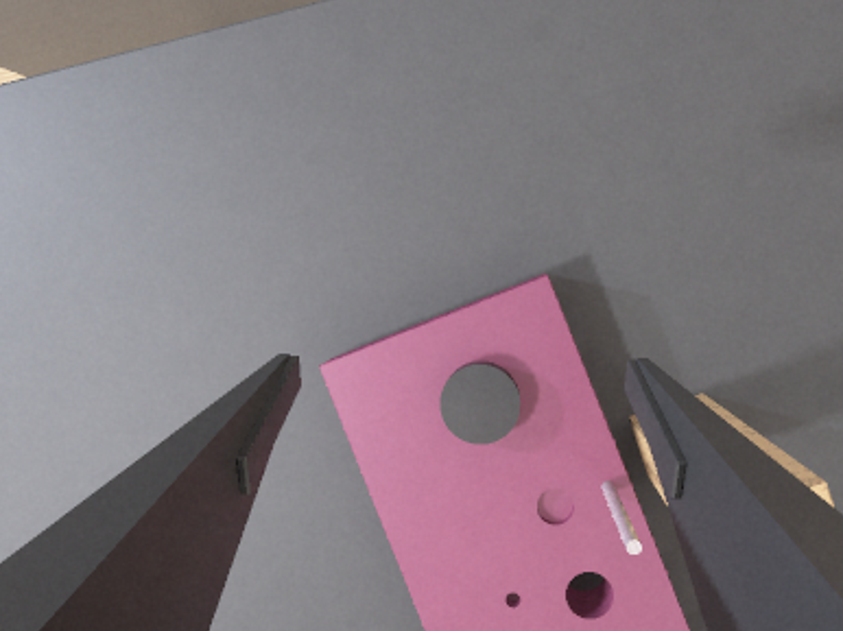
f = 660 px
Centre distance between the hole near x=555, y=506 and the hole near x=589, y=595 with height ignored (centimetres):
4.2
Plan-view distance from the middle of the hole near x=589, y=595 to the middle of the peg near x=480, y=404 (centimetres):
9.8
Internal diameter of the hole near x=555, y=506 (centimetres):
1.6
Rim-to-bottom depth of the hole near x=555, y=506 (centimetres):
0.4
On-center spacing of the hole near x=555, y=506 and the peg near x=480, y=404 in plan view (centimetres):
5.7
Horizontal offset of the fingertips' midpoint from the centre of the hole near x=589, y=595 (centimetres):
13.3
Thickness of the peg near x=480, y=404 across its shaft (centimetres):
3.4
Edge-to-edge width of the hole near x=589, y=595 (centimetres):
2.1
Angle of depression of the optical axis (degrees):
81
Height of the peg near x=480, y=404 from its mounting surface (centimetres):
0.9
